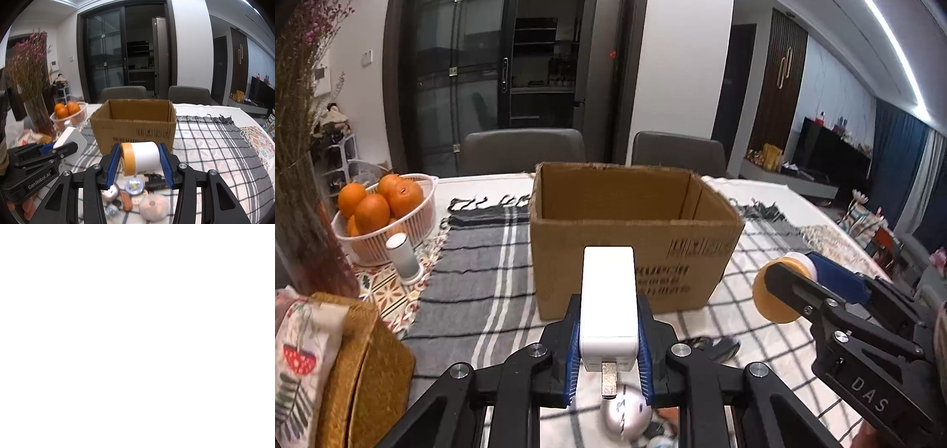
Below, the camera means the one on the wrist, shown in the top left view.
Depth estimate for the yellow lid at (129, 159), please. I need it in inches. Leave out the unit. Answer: 3.9
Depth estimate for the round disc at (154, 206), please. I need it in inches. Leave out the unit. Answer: 6.5
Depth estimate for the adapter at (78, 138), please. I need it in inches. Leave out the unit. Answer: 6.0
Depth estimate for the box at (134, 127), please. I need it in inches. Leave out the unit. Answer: 9.8
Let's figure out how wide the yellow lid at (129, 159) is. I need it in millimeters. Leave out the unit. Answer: 13
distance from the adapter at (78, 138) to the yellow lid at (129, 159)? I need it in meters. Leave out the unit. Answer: 0.106
